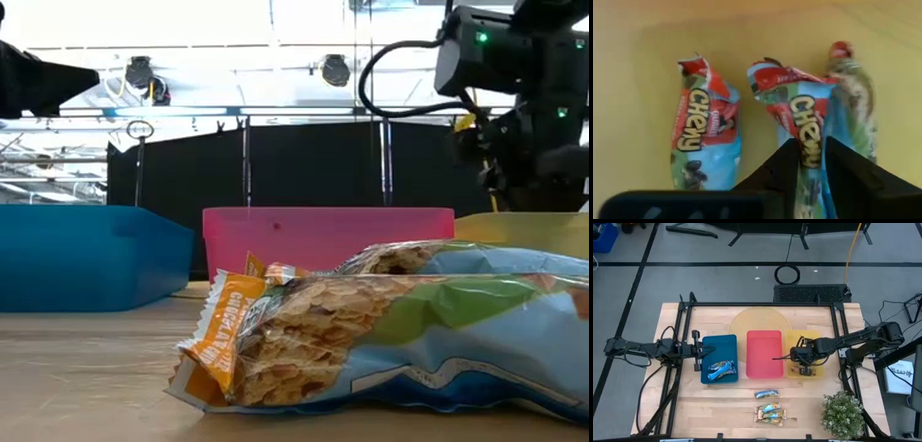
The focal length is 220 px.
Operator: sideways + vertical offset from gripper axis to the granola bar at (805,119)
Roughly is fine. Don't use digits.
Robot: Three millimetres to the left, sixteen millimetres up.
